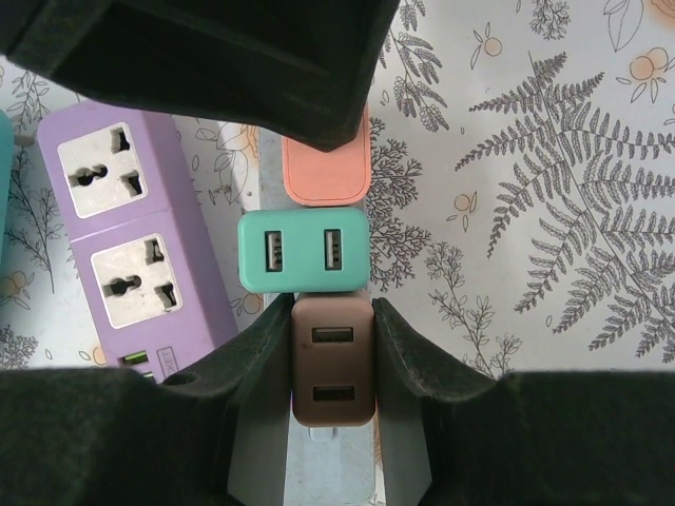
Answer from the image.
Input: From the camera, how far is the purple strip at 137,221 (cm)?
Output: 17.5
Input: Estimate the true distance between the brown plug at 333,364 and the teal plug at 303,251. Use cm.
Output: 3.5
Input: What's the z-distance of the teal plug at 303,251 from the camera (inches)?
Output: 4.9
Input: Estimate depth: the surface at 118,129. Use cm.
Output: 17.6
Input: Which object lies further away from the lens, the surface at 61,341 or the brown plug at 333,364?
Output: surface at 61,341
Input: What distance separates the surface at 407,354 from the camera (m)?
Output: 0.090
